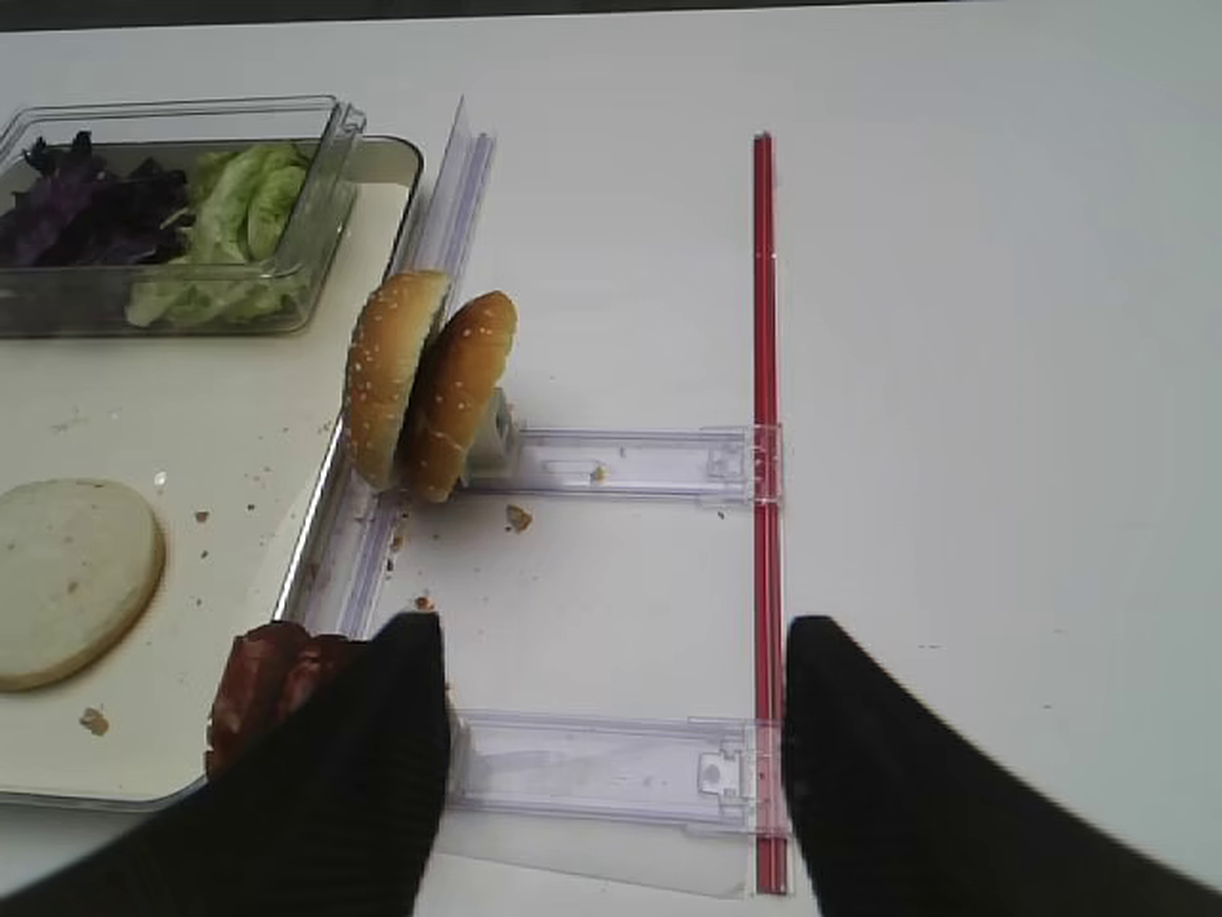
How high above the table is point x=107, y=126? Roughly 1.3 inches
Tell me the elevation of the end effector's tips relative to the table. Roughly 8.8 inches
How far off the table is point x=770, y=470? Roughly 0.0 inches
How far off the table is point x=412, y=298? Roughly 4.0 inches
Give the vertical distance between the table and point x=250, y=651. Roughly 2.8 inches
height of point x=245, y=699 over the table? Roughly 2.7 inches
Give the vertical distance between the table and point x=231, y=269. Roughly 1.6 inches
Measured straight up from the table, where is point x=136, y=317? Roughly 0.6 inches
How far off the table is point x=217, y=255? Roughly 1.4 inches
